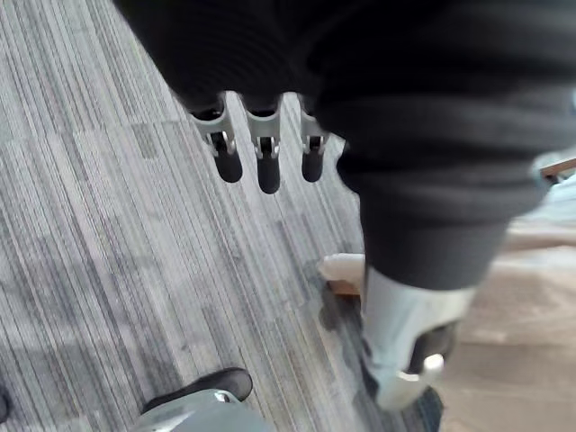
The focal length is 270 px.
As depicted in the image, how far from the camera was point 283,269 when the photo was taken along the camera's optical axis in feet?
2.09

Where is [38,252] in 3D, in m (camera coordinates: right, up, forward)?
(-0.427, -0.048, 0.453)

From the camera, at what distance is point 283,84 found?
7.2cm

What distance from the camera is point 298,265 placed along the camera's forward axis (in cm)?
65.3

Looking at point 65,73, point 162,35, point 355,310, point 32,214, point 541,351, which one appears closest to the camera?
point 162,35

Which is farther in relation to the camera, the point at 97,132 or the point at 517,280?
the point at 97,132

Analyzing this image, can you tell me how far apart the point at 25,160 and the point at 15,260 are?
6.71 inches

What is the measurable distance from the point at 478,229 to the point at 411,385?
2.19 inches

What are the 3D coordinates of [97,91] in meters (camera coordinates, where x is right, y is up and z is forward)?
(-0.384, 0.257, 0.532)

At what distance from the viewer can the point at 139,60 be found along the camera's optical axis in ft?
1.89

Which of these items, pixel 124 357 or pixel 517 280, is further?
pixel 124 357

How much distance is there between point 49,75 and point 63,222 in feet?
0.92

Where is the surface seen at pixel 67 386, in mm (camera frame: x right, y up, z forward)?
(-368, -262, 437)

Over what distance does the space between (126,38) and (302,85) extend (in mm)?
715

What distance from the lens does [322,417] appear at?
0.61 m

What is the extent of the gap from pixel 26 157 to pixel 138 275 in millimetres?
273

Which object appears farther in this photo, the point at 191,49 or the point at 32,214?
the point at 32,214

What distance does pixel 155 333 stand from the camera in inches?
19.83

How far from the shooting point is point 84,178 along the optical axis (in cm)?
50.0

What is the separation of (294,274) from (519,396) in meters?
0.43

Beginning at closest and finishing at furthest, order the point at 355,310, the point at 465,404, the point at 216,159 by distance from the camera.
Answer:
the point at 216,159 → the point at 465,404 → the point at 355,310

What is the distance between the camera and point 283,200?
0.67 meters

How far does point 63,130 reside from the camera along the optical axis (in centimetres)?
49.8
